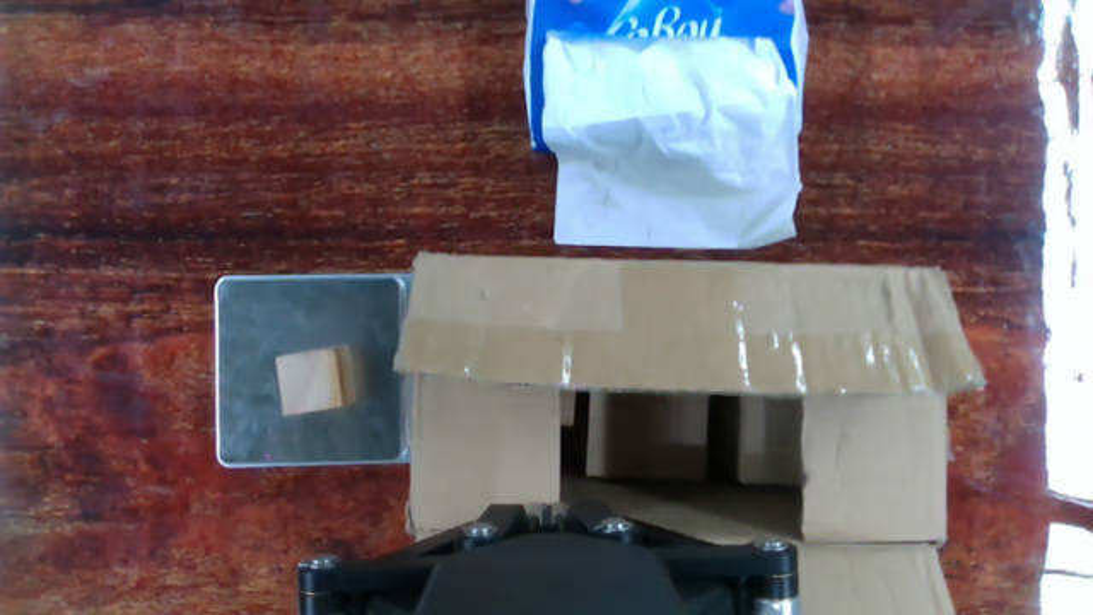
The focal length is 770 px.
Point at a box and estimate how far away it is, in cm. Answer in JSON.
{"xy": [832, 335], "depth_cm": 29.2}
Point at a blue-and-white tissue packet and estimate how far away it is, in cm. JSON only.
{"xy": [666, 77], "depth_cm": 39.9}
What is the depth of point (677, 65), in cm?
39.9
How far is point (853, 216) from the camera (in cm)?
45.2
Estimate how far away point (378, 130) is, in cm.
44.8
